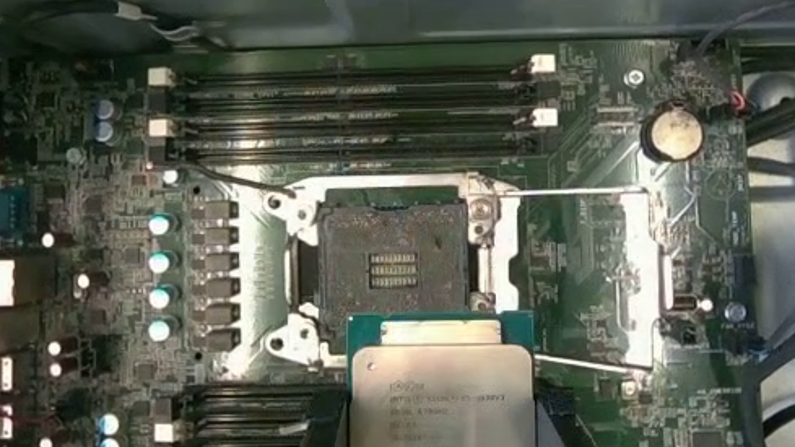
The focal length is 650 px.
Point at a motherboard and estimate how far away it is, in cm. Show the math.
Location: (226, 203)
Edges: (53, 293), (750, 260)
Apparent span = √((750 - 53)² + (293 - 260)²) = 698 px
Actual span ≈ 27.8 cm
Depth = focal length · actual span / apparent span = 650 · 27.8 / 698 = 25.9 cm
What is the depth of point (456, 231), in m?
0.25
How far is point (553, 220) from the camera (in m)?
0.26
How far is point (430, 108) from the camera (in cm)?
26.0
